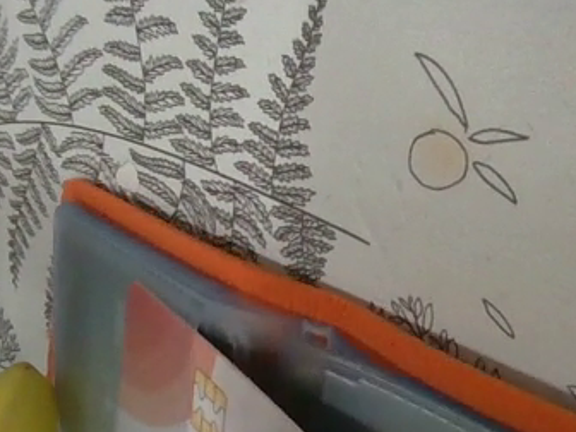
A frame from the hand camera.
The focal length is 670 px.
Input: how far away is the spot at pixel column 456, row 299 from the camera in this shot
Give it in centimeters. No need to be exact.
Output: 9 centimeters
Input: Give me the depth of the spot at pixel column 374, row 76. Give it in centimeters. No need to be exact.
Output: 9 centimeters
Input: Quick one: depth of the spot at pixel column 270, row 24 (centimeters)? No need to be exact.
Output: 10 centimeters
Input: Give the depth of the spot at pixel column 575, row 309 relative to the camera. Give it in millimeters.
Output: 77 millimeters
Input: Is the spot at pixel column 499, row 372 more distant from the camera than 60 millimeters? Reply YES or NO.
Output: YES
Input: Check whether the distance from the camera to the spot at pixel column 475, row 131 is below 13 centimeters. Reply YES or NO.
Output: YES
